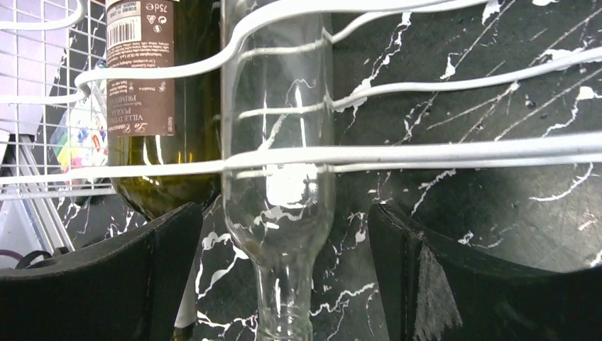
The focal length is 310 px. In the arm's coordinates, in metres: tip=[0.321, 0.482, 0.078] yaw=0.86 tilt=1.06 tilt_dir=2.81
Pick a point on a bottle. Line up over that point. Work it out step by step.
Bottle: at (162, 31)
Spot straight below the gripper: (285, 210)
Offset right in the image ~ -0.068 m
Offset up in the image ~ 0.099 m
Image right, in the arm's axes = (cos(yaw), sin(yaw)) = (cos(0.86), sin(0.86)) = (0.652, 0.758)
Image up, in the arm's axes = (-sin(yaw), cos(yaw)) = (-0.758, 0.652)
Move = offset right * image right + offset up * image up = -0.068 * (0.652, 0.758) + 0.099 * (-0.758, 0.652) = (-0.119, 0.013) m
Target = tip + move = (0.321, 0.482) + (-0.119, 0.013) = (0.202, 0.495) m
Length of the move = sqrt((-0.119)**2 + 0.013**2) = 0.120 m
Lined up already (within 0.02 m)? 0.120 >= 0.02, so no
